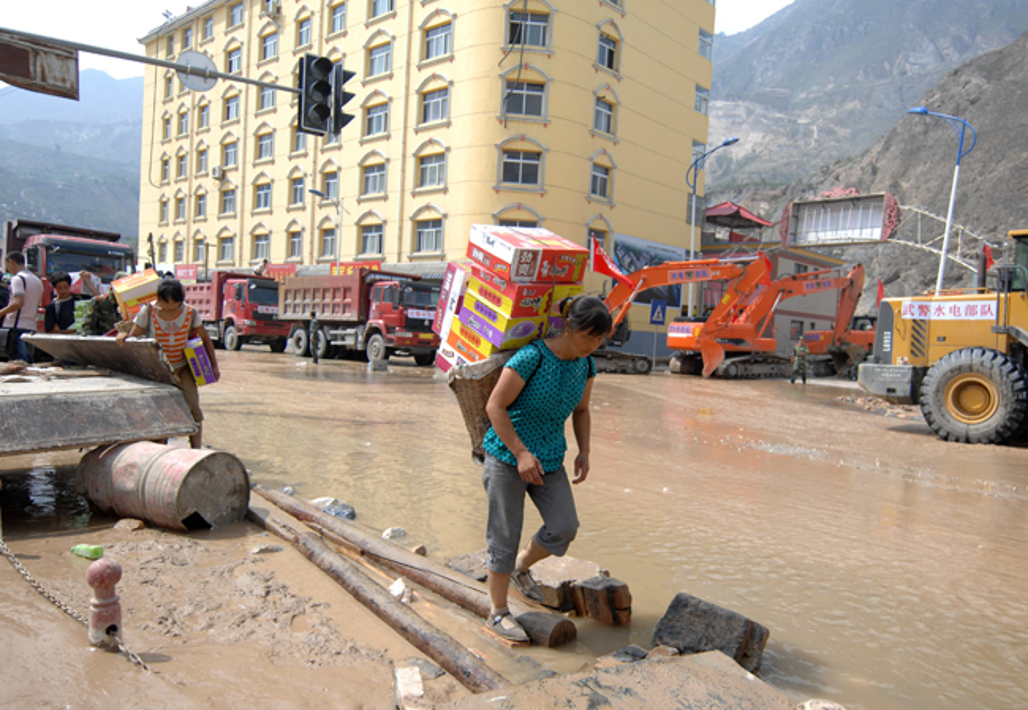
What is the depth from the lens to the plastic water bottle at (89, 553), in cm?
388.5
